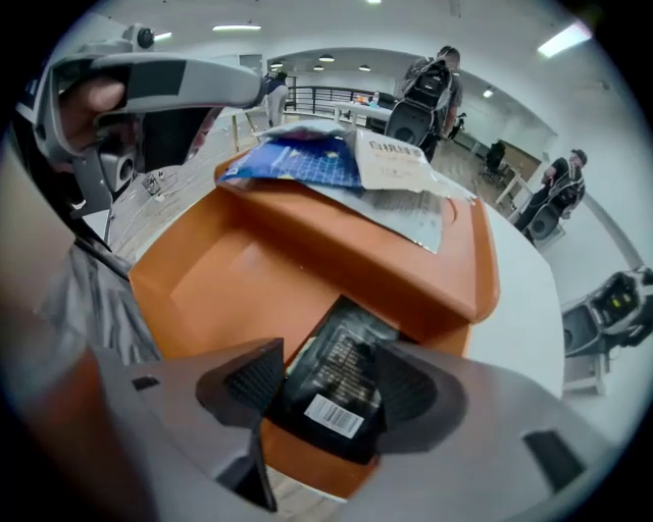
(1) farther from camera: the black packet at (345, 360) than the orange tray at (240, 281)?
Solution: No
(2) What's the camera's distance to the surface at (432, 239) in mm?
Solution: About 88 mm
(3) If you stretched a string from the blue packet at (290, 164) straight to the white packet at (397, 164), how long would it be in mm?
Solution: About 75 mm
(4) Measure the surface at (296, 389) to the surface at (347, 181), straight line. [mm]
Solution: About 145 mm
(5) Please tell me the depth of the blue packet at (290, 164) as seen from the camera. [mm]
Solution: About 100 mm
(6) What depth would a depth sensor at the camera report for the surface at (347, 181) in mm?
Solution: About 95 mm
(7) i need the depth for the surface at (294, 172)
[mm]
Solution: About 95 mm
